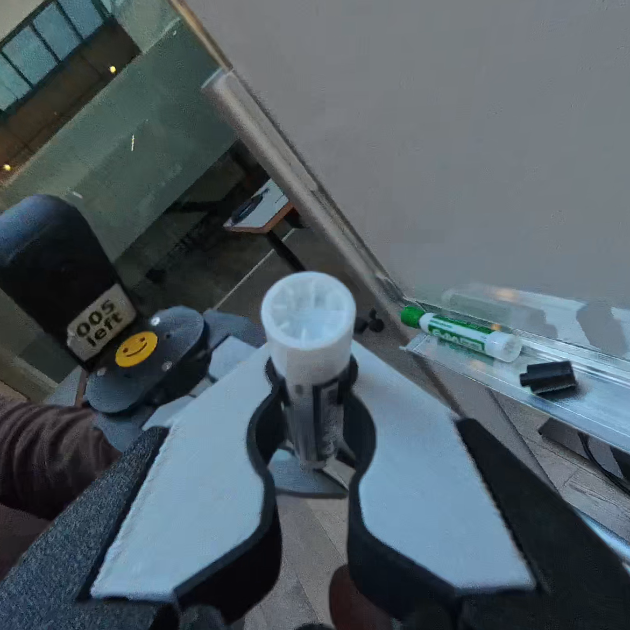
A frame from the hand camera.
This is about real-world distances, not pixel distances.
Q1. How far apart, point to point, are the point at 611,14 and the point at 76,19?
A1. 4.502 m

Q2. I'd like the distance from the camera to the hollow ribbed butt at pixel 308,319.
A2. 0.094 m

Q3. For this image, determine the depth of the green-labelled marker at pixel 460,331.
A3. 0.326 m

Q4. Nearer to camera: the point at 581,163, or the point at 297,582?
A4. the point at 581,163

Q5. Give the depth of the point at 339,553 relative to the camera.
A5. 1.320 m

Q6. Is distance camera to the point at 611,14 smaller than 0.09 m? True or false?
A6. false

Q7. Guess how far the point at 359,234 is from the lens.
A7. 0.384 m

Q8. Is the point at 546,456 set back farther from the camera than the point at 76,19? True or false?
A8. false

